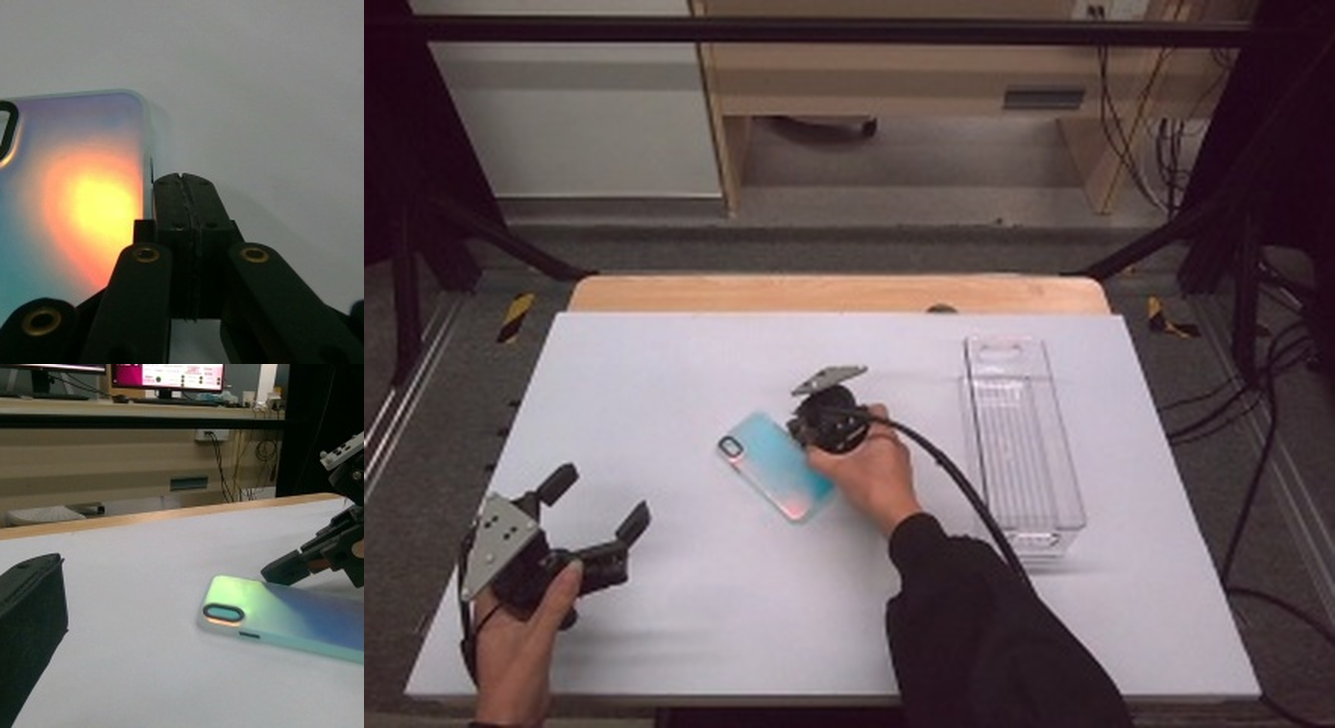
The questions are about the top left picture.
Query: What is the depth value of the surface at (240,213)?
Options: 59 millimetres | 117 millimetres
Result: 117 millimetres
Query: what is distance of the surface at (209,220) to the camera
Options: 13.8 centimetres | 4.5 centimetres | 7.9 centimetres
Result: 7.9 centimetres
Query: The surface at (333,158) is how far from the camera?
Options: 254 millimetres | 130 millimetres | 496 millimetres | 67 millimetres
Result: 130 millimetres
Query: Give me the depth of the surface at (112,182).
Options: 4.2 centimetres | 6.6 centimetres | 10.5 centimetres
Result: 10.5 centimetres
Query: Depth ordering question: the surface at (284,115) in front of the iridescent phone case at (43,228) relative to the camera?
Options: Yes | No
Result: No
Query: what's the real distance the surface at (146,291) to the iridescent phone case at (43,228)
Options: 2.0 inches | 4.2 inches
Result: 2.0 inches
